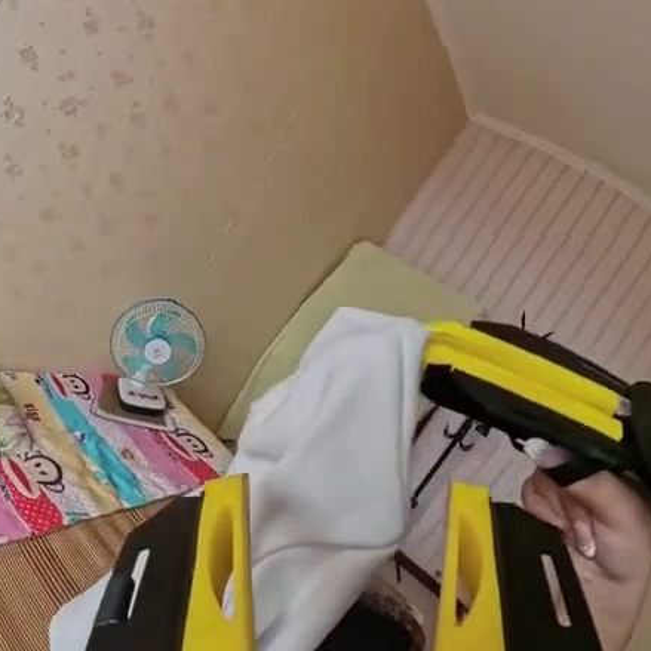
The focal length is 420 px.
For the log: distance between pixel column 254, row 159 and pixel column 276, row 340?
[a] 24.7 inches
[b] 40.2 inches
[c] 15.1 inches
b
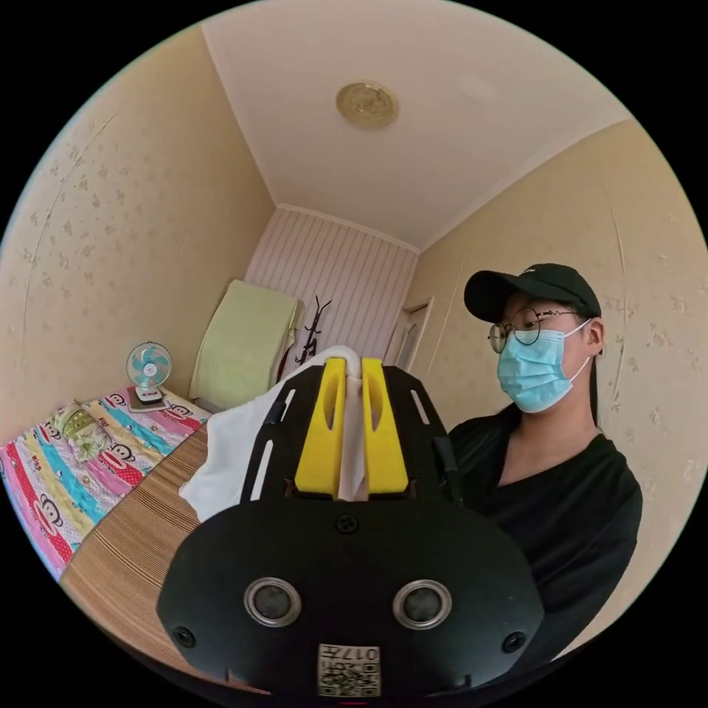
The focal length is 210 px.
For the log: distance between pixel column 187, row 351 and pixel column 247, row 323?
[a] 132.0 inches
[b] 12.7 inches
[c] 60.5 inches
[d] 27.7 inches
d
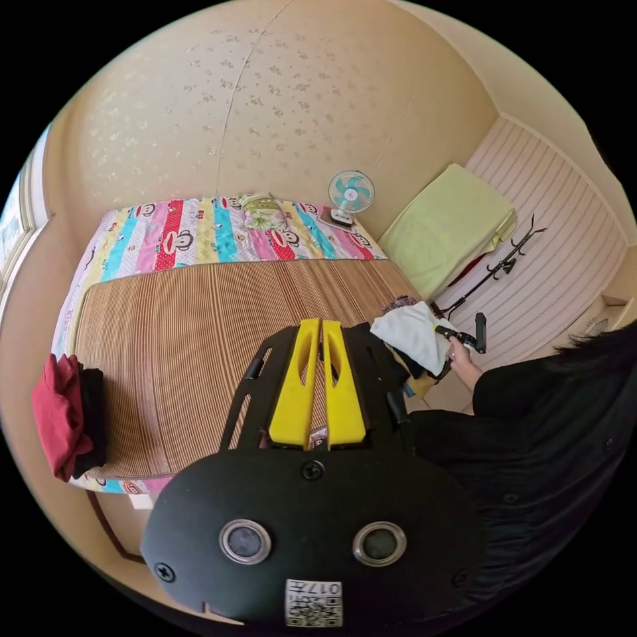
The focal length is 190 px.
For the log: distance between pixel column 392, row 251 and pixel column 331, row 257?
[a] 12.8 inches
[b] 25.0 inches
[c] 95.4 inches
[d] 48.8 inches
d
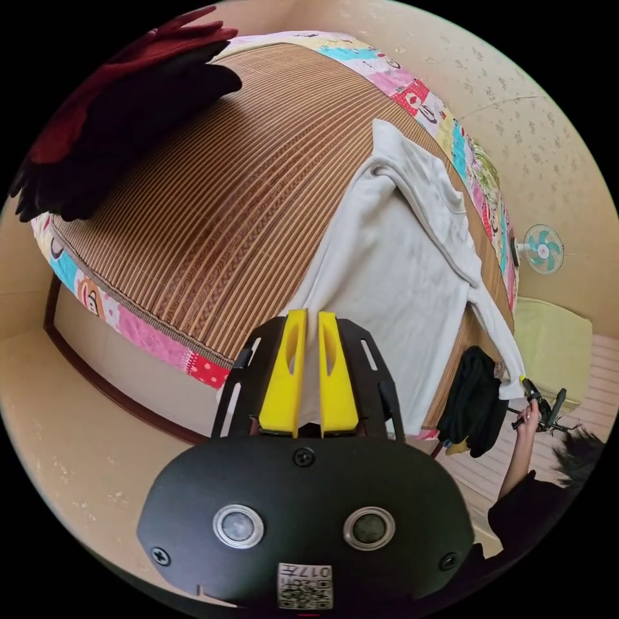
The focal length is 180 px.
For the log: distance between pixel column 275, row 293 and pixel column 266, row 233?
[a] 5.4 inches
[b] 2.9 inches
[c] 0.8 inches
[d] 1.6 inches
b
